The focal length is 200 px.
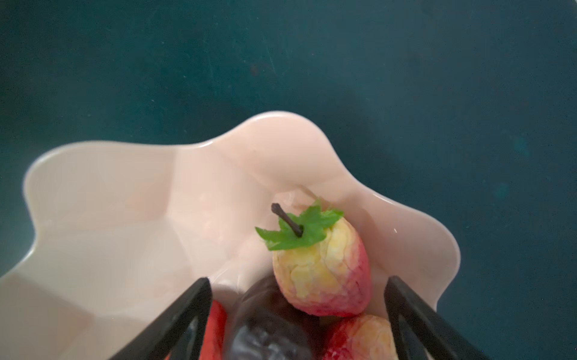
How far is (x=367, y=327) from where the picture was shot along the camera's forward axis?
11.1cm

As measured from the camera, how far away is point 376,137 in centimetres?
17.2

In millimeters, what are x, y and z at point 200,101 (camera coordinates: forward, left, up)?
(156, 69, 55)

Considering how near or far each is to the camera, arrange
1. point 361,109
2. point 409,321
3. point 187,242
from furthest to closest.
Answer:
point 361,109 > point 187,242 > point 409,321

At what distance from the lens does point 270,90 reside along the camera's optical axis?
6.38 inches

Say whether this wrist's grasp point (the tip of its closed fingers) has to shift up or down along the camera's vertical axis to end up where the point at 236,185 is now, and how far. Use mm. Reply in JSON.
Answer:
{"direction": "up", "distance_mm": 46}

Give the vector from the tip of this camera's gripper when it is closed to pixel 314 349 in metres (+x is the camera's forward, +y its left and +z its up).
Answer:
(0.015, -0.013, -0.037)

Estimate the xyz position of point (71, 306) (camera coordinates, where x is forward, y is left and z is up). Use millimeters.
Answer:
(109, 118, -65)

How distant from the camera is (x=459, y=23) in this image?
18.1 centimetres

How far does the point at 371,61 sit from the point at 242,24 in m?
0.11

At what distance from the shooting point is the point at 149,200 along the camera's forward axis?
0.12m

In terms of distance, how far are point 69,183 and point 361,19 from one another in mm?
218

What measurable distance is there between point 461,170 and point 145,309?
26.7cm

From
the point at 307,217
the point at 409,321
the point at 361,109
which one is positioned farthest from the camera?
the point at 361,109

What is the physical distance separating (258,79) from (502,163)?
0.23 meters

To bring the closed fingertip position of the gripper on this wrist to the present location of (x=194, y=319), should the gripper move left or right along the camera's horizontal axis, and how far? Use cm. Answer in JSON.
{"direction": "left", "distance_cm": 4.1}

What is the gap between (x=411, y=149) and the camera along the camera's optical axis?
0.18 metres

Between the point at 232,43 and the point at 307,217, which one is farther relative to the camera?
the point at 232,43

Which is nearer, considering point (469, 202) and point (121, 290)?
point (121, 290)

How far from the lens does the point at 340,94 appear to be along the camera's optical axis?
169 mm

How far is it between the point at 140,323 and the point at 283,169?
0.423 feet

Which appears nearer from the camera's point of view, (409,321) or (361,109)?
(409,321)

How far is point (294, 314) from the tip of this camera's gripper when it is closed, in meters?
0.03

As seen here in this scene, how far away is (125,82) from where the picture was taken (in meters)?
0.15

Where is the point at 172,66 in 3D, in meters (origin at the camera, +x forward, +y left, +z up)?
(0.153, 0.089, 0.079)

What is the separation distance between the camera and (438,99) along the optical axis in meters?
0.18

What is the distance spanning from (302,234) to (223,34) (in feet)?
0.51
